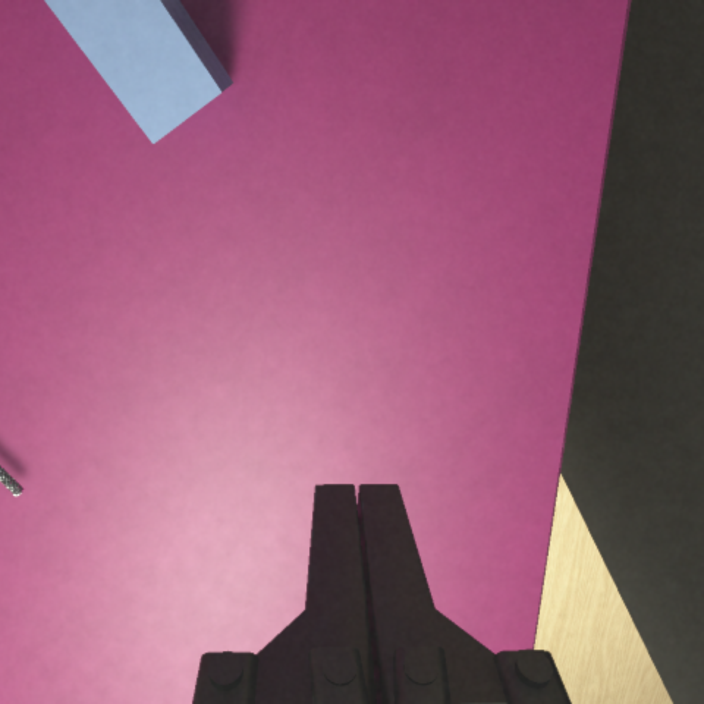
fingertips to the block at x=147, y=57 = 16.3 centimeters.
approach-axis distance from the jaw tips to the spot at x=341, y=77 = 15.8 centimeters.
